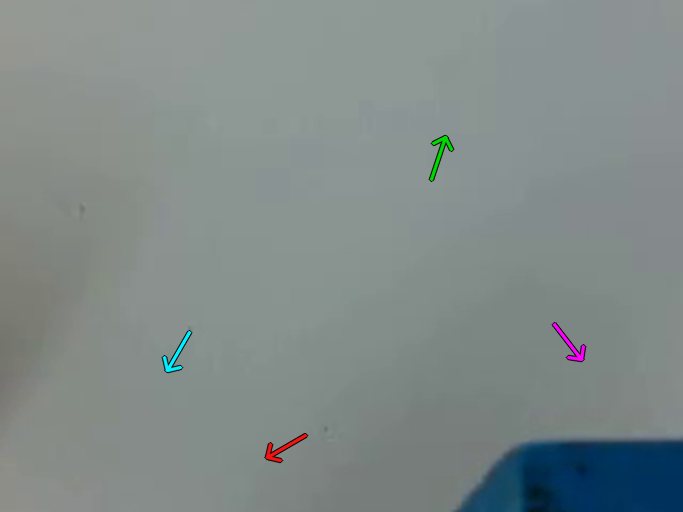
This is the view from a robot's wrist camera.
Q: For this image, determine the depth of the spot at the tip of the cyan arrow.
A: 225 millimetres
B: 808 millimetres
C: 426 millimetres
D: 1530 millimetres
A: C
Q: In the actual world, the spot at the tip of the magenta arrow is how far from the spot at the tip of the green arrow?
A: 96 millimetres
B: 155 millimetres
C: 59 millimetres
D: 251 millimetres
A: A
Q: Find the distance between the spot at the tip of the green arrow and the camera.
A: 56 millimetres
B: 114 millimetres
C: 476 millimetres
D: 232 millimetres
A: C
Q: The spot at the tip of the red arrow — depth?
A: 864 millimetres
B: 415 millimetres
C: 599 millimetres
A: B
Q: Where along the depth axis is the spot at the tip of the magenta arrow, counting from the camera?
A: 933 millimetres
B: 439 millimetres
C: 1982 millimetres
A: B
